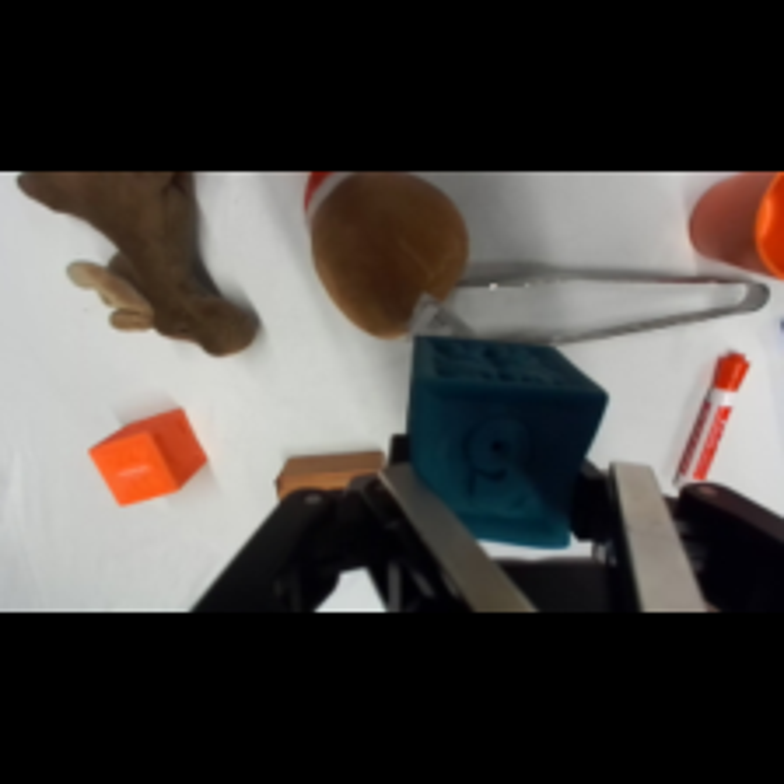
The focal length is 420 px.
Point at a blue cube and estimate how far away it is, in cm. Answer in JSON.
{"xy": [502, 435], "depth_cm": 12.2}
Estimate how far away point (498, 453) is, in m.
0.125
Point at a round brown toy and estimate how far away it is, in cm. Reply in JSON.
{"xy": [383, 239], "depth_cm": 24.5}
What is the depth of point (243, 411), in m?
0.367
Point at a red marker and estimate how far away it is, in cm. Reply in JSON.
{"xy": [705, 439], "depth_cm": 34.5}
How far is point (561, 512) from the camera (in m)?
0.129
